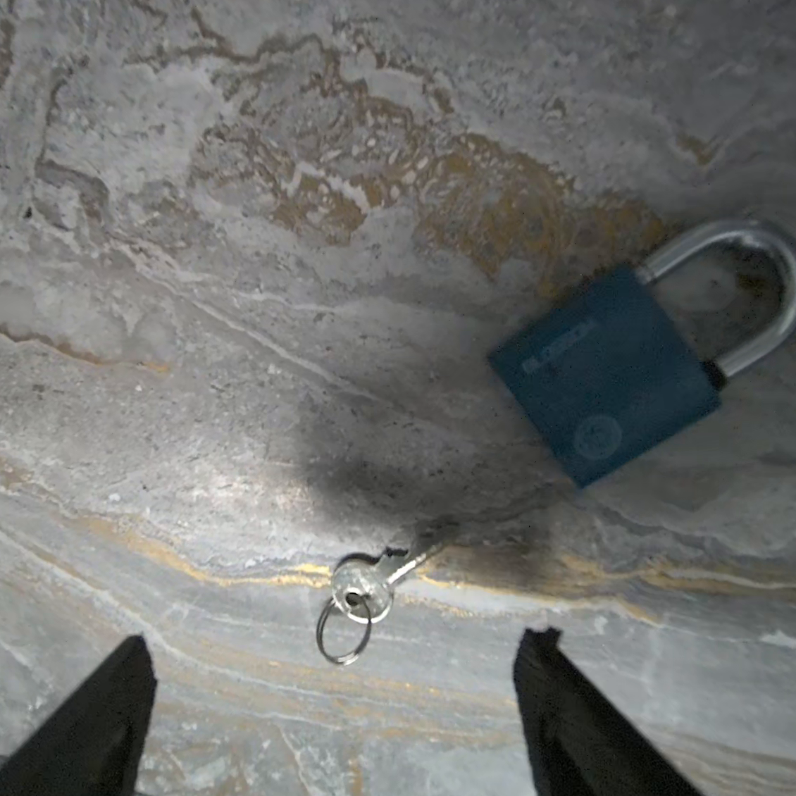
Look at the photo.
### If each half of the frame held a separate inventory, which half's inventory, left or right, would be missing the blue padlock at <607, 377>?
left

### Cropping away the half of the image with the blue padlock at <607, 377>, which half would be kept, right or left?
left

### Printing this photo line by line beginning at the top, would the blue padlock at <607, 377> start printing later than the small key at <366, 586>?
no

